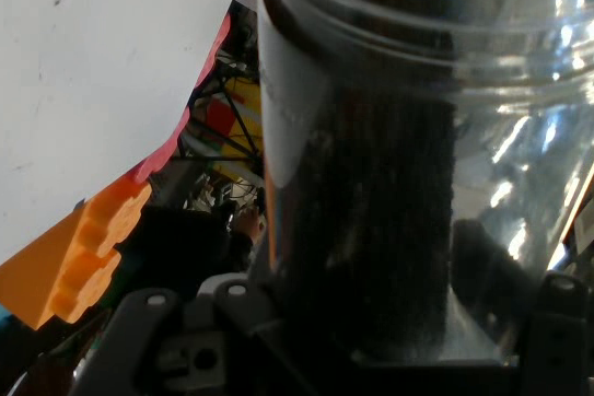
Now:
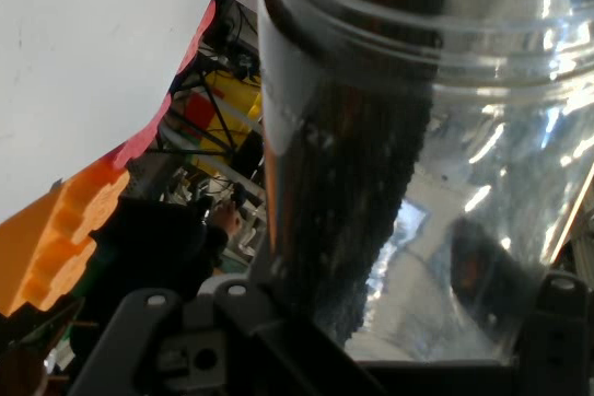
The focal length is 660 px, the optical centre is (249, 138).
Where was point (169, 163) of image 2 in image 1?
[191, 170]
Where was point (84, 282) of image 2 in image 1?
[110, 293]
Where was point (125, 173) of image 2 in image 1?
[147, 186]
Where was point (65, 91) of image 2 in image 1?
[84, 117]
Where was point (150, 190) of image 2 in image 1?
[173, 198]
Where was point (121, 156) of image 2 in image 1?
[143, 171]
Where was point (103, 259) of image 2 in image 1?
[128, 270]
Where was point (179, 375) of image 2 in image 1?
moved
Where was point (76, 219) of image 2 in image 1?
[100, 233]
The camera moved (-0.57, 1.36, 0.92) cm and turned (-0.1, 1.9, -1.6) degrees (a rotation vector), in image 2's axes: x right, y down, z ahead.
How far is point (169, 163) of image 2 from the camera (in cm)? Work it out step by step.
Match in image 1: (191, 170)
Lens distortion: small
Without the rotation = (191, 170) rotated by (0.1, -1.9, 1.6) degrees = (168, 167)
Parallax in y = 167 − 163 = 4 px, too small to triangulate
Depth by eye ≈ 260.9 cm
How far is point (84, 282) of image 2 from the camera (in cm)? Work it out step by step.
Match in image 1: (110, 293)
Lens distortion: small
Without the rotation = (110, 293) rotated by (0.1, -1.9, 1.6) degrees = (83, 289)
Parallax in y = 289 − 282 = 7 px, too small to triangulate
Depth by eye ≈ 184.2 cm
